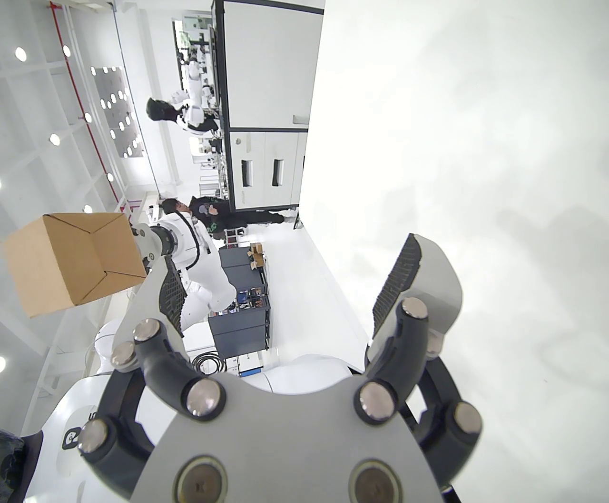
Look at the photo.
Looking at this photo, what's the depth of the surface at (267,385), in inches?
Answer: 18.7 inches
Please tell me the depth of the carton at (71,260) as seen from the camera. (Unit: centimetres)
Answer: 19.5 centimetres
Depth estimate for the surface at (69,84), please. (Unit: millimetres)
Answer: 4158 millimetres
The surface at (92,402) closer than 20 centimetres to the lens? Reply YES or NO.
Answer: NO
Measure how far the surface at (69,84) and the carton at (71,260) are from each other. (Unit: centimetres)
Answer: 666.5 centimetres
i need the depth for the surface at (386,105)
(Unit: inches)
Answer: 13.5 inches
